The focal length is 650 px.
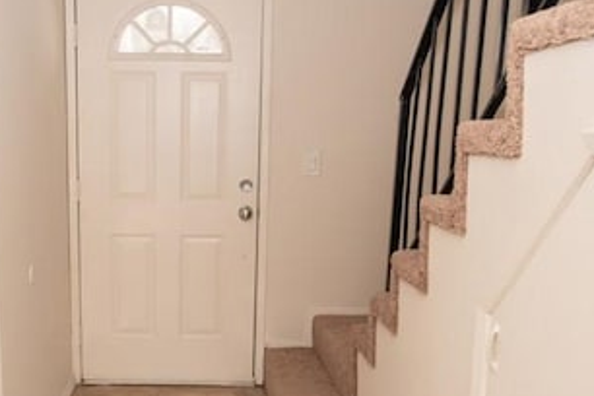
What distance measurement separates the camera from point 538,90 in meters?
1.31

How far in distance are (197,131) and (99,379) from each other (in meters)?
1.46

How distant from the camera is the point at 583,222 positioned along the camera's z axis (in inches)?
44.8

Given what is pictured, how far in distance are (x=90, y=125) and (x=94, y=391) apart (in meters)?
1.42

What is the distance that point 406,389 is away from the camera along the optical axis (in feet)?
6.59

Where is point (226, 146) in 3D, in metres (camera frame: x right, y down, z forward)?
(-0.38, -0.27, 3.38)

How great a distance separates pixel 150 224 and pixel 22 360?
121 cm

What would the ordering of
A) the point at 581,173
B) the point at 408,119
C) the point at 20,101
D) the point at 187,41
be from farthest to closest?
the point at 187,41 > the point at 408,119 > the point at 20,101 > the point at 581,173

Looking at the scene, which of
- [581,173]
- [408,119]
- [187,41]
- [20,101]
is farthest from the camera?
[187,41]

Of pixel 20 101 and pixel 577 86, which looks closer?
pixel 577 86

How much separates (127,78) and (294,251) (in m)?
1.25

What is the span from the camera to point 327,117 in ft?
11.3

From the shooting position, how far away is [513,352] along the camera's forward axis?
1.35 m

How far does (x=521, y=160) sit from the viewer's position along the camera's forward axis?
1.36 metres

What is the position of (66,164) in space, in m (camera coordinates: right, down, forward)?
(-1.19, -0.18, 3.22)

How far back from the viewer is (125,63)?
10.7 feet

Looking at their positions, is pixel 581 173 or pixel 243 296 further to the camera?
pixel 243 296

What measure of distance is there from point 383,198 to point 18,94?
195cm

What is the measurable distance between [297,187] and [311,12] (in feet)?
2.87

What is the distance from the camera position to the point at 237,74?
11.0 feet

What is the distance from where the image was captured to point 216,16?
10.9 ft

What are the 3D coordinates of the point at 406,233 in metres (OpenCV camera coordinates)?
(0.43, 0.15, 2.74)
